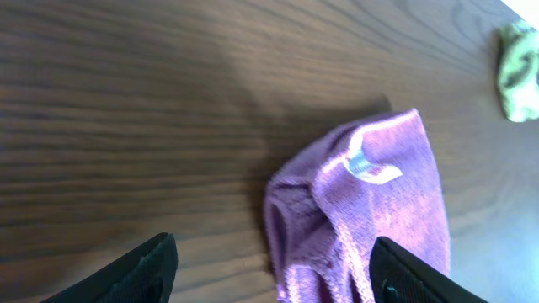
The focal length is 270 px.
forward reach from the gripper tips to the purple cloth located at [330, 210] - 2.8 centimetres
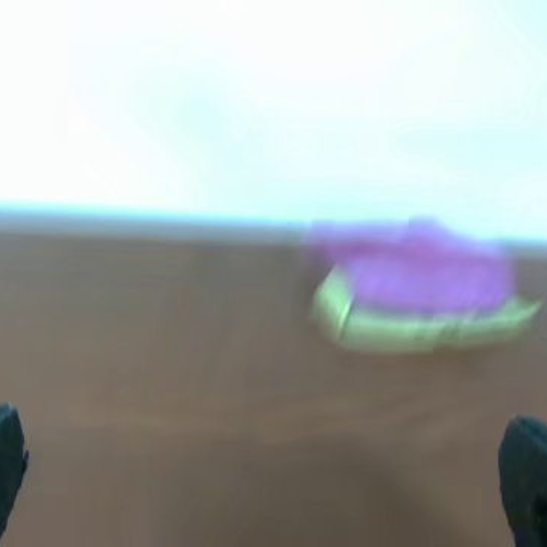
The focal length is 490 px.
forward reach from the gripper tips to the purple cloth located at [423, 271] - 39.0 centimetres
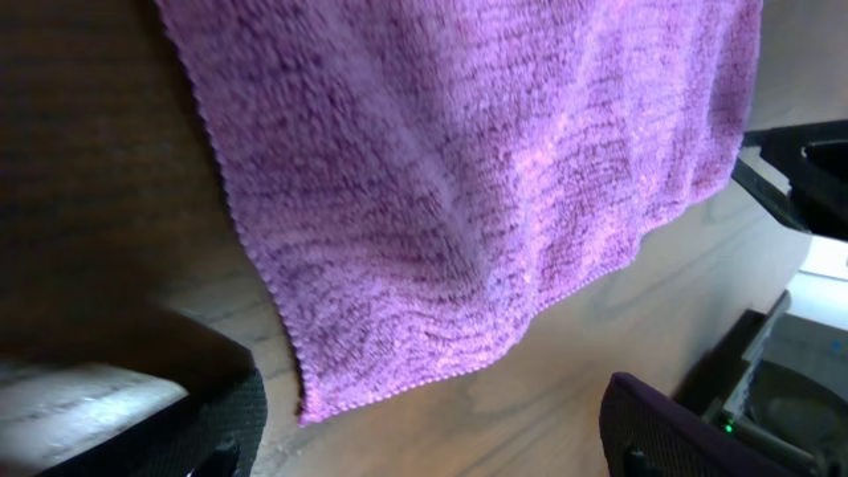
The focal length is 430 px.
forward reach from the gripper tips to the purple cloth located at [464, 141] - 4.0 centimetres
